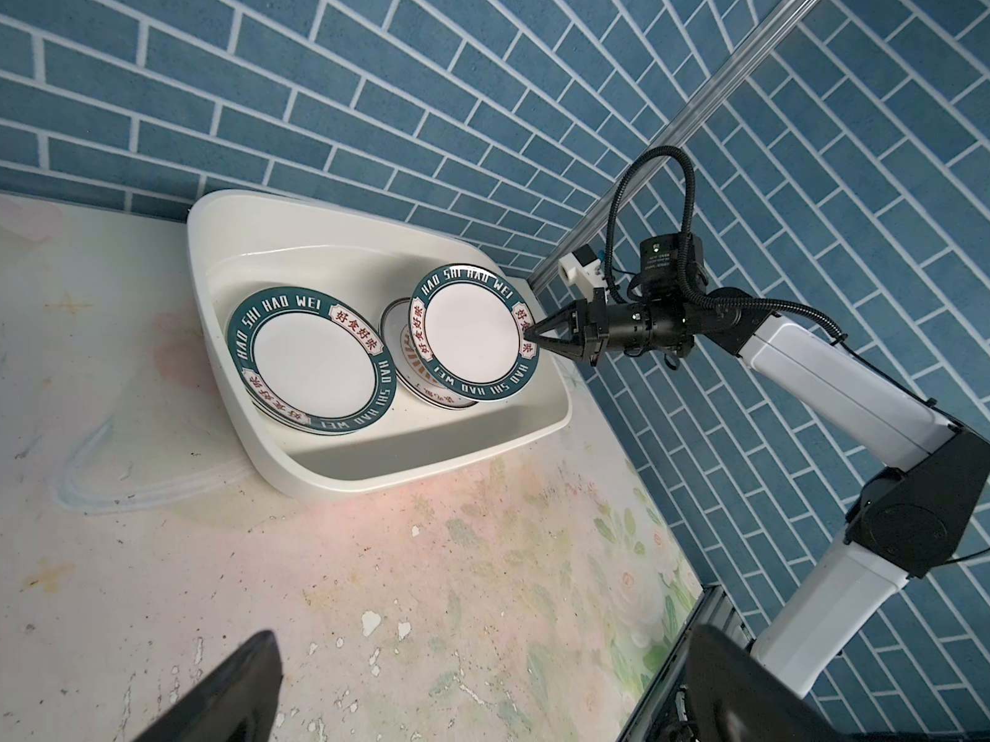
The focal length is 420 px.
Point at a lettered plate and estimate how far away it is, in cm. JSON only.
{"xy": [397, 333], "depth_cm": 56.9}
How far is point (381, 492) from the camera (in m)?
0.457
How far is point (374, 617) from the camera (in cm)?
38.9
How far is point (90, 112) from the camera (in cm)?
37.3
